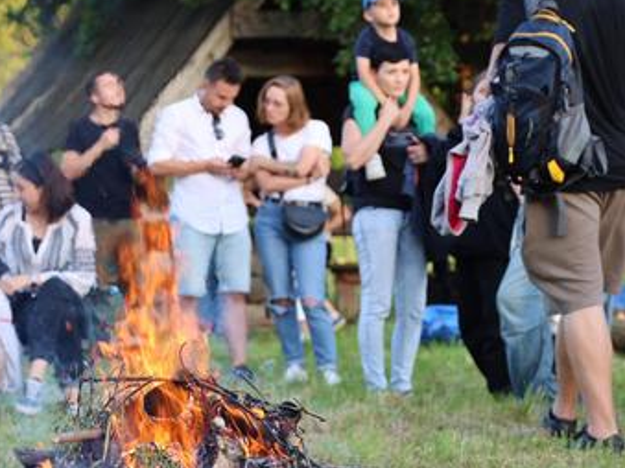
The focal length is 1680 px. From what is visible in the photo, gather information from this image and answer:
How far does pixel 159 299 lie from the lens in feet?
27.8

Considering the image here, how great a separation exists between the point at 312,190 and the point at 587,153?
357 cm

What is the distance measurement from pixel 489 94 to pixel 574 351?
1.21 meters

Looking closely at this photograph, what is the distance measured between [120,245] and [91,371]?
4867 mm

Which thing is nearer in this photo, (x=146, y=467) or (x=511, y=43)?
(x=146, y=467)

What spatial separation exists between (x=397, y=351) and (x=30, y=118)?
8569 millimetres

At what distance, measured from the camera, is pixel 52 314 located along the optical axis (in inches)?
387

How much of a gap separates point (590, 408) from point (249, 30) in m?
8.57

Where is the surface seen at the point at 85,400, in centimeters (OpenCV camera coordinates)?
(-85, 62, 628)

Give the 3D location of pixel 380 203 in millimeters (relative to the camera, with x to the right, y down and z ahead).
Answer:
(397, -177, 9790)

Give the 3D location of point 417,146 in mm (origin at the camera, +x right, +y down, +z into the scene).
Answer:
(608, -507, 9739)

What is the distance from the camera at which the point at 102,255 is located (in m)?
11.9

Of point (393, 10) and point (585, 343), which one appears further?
point (393, 10)

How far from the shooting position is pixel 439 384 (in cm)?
1049

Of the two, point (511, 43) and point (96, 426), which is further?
point (511, 43)

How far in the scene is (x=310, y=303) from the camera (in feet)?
34.5

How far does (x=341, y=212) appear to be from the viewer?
16.5 m

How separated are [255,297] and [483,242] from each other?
5961 mm

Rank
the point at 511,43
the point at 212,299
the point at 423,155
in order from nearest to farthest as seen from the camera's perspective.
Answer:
1. the point at 511,43
2. the point at 423,155
3. the point at 212,299

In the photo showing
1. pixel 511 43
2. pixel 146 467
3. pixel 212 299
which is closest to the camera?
pixel 146 467

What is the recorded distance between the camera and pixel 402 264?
9956 millimetres

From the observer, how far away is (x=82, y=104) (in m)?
16.4

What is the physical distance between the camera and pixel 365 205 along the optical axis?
32.3 ft
